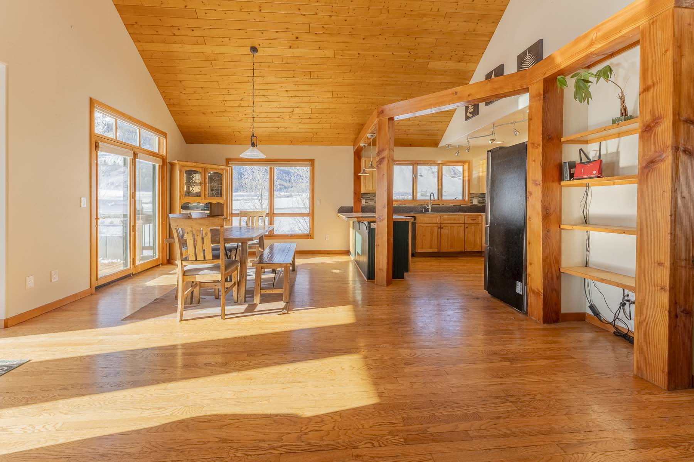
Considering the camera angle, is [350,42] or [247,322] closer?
[247,322]

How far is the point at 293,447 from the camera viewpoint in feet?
5.22

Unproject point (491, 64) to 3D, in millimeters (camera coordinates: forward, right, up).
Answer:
(5570, 2224, 2576)

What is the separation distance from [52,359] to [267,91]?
5.12 m

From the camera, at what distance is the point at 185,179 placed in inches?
264

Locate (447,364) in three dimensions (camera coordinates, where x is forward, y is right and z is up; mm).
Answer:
(2465, 686, -910)

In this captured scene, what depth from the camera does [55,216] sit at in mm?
3783

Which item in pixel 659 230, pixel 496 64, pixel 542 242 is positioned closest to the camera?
pixel 659 230

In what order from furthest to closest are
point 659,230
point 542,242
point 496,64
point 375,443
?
point 496,64 > point 542,242 > point 659,230 > point 375,443

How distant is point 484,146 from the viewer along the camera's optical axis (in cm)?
777

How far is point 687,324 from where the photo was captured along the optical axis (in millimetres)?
2117

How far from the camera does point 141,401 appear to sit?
1.97 metres

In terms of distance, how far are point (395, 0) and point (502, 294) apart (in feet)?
13.5

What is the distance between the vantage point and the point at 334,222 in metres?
8.09

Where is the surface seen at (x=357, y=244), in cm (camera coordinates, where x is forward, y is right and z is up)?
(638, 19, -24)

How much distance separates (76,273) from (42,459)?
3.24 metres

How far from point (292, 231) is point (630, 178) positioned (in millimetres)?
6495

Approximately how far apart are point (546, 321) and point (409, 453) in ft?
7.80

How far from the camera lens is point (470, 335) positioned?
9.94 ft

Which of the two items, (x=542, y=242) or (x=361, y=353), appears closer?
(x=361, y=353)

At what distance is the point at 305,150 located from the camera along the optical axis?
7.96 metres

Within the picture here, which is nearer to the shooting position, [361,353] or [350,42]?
[361,353]

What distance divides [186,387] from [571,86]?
3.94 m
